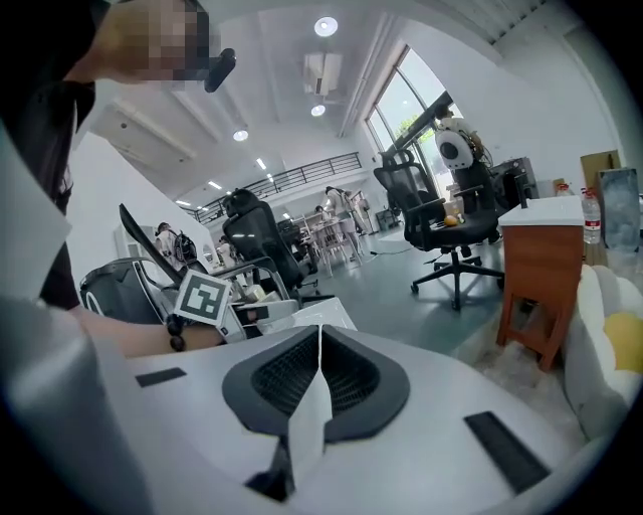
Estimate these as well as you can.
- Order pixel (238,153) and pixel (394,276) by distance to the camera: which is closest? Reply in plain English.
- Measured from the camera, the closer of pixel (238,153) and pixel (394,276) is pixel (394,276).
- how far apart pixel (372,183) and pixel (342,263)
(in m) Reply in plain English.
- A straight line from pixel (372,183) to pixel (342,263) would be 4.46 m long.
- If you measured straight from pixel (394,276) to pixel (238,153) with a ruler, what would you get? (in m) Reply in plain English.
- The distance from pixel (394,276) to pixel (238,153) is 7.14 m.
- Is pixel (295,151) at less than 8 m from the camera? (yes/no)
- Yes.
